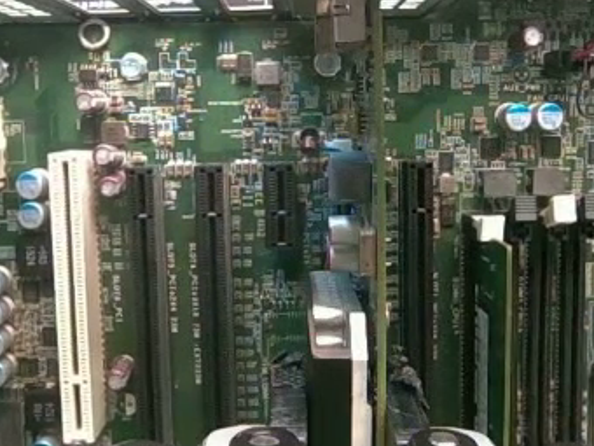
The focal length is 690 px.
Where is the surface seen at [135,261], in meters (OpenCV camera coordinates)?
(-0.049, 0.011, 0.211)

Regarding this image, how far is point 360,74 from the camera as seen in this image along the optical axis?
205 millimetres

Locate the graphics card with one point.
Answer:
[341, 357]

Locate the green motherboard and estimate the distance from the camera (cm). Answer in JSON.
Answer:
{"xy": [184, 97], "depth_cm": 20.7}

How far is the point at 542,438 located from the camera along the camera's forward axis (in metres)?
0.22

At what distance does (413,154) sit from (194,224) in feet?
0.23

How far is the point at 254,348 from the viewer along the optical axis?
21.8 cm

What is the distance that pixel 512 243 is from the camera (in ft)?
0.68

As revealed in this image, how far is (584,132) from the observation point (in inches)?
8.19

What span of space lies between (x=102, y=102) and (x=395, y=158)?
0.09 meters

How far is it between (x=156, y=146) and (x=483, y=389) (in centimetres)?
12.2

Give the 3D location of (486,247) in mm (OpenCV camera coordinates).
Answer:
(54, 7, 195)

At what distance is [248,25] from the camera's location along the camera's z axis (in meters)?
0.20

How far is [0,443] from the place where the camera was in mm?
205

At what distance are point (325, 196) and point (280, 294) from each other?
3.4cm

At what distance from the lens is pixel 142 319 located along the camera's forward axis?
0.21m
